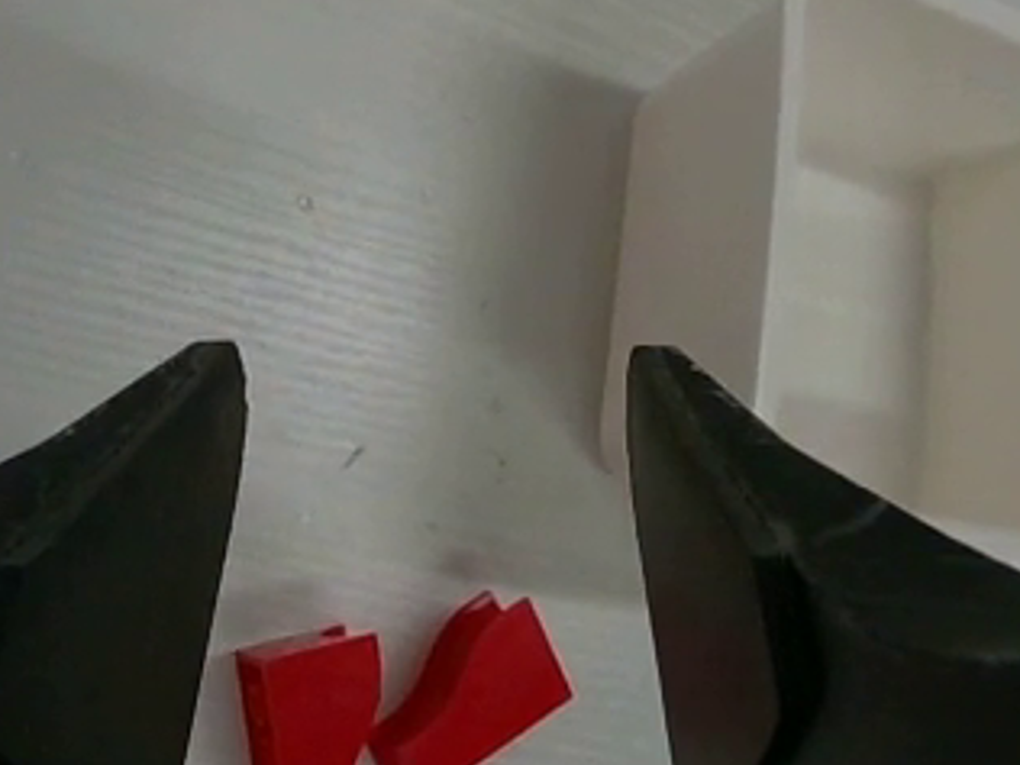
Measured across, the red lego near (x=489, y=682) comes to 1.9 centimeters.
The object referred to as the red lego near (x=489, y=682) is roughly 3.4 centimeters long.
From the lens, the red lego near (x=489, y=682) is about 20.7 centimeters away.
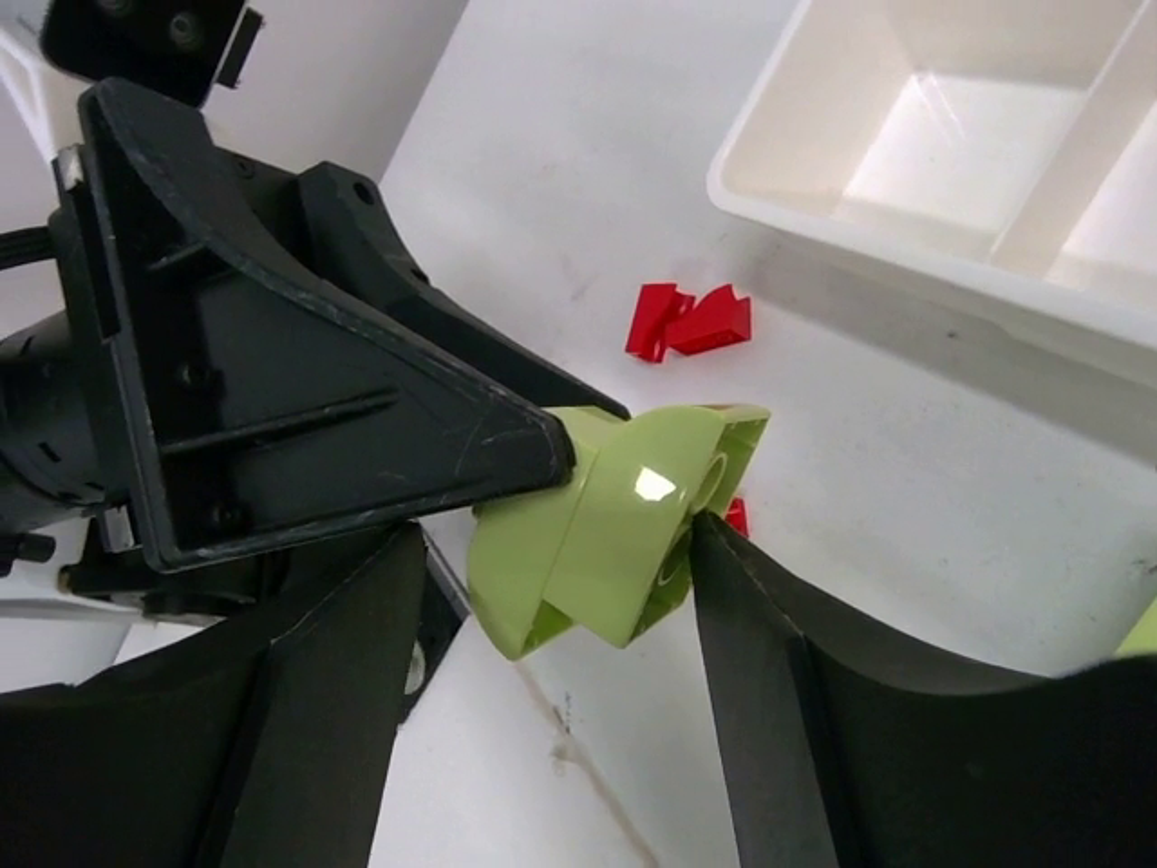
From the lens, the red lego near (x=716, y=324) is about 28.1 centimeters away.
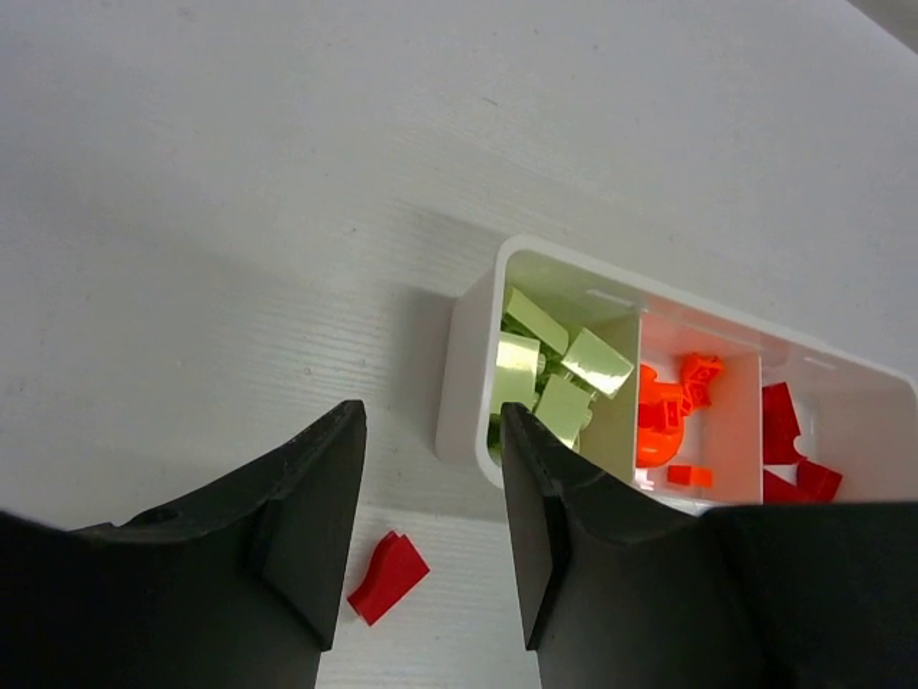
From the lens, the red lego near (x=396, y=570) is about 22.2 centimeters away.
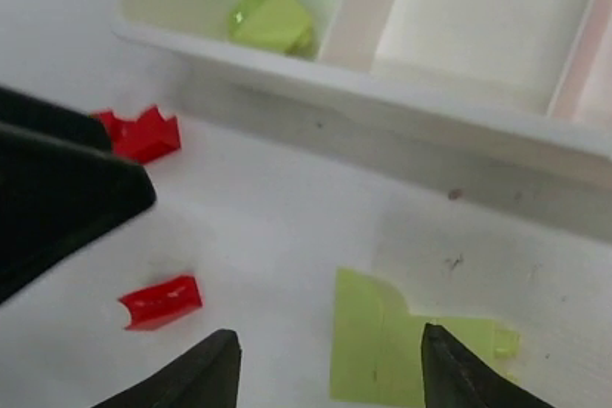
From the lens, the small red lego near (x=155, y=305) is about 26.8 centimeters away.
